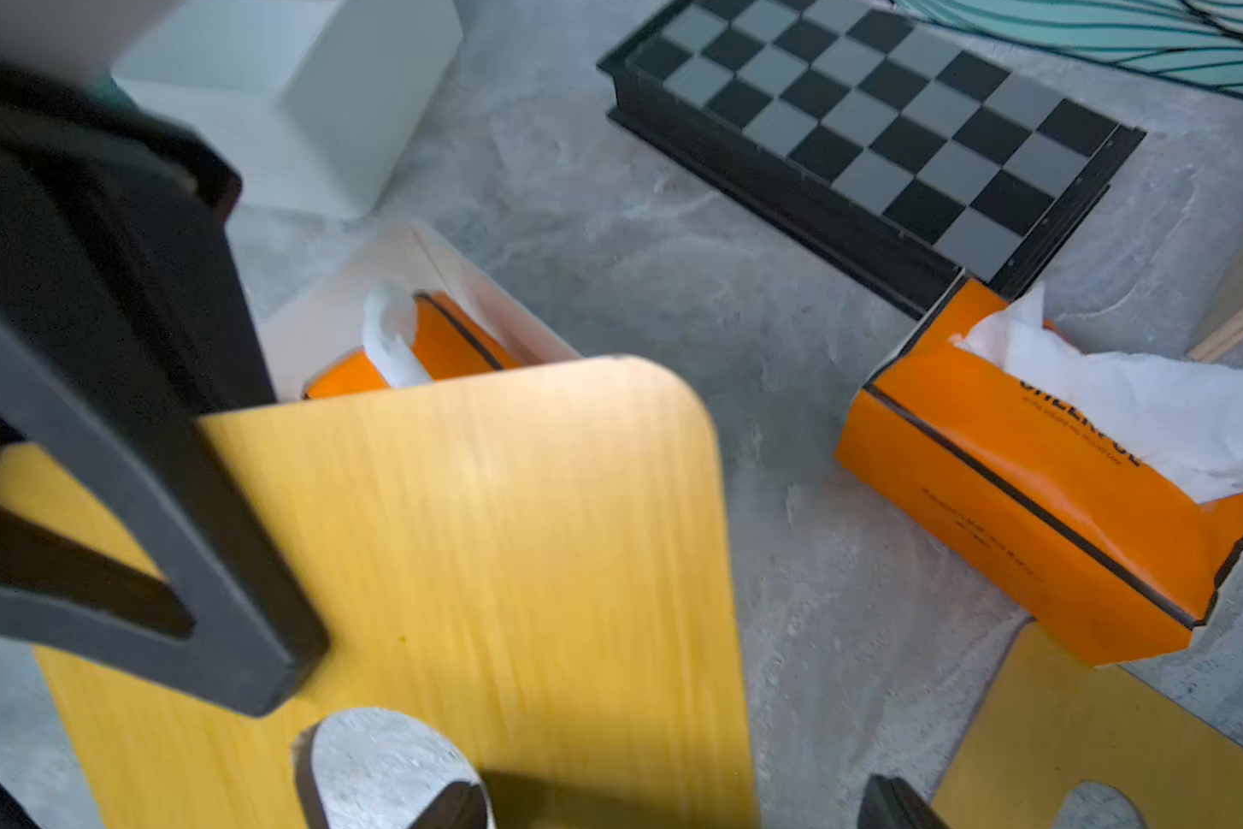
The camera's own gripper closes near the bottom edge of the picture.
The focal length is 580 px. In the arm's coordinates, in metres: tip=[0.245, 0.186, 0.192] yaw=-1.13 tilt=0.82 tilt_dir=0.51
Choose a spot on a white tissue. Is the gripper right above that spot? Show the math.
White tissue: at (1200, 418)
Going straight down, the gripper lands at: (668, 810)
Offset right in the image ≈ 0.190 m
Offset up in the image ≈ 0.110 m
Image right, in the arm's axes = (cos(yaw), sin(yaw)) = (cos(-1.13), sin(-1.13)) = (0.427, -0.904)
Image up, in the arm's axes = (-sin(yaw), cos(yaw)) = (0.904, 0.427)
Move = offset right × image right + offset up × image up = 0.190 × (0.427, -0.904) + 0.110 × (0.904, 0.427) = (0.181, -0.125) m
Goal = tip + move = (0.245, 0.186) + (0.181, -0.125) = (0.426, 0.061) m
Length of the move = √(0.181² + (-0.125)²) = 0.220 m
Lined up (within 0.02 m)? 0.220 ≥ 0.02, so no
